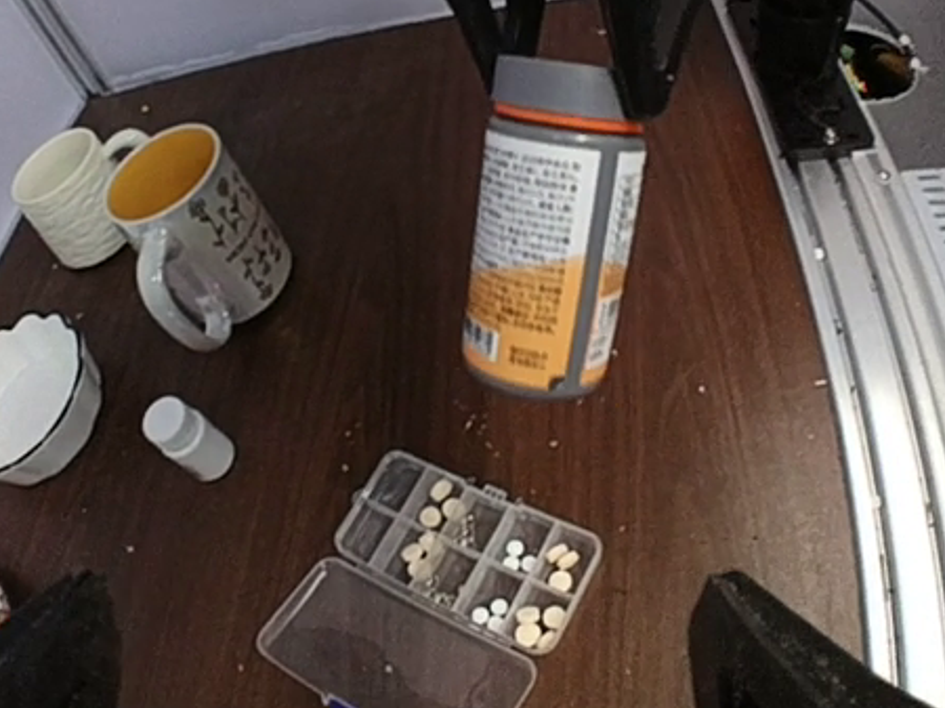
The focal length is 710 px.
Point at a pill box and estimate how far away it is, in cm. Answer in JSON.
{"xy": [387, 643], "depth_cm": 32.3}
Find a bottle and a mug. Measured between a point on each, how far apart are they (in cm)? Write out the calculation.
Bottle: pixel (563, 156), depth ~ 19.5 cm
Mug: pixel (215, 257), depth ~ 43.3 cm
Gap in the image plane ~ 16.4 cm
Depth gap = 43.3 - 19.5 = 23.8 cm
Total distance = sqrt(gap in the image plane**2 + depth gap**2) = sqrt(16.4**2 + 23.8**2) = 28.9 cm
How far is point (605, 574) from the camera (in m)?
0.314
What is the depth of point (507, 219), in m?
0.209
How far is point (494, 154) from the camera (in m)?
0.209
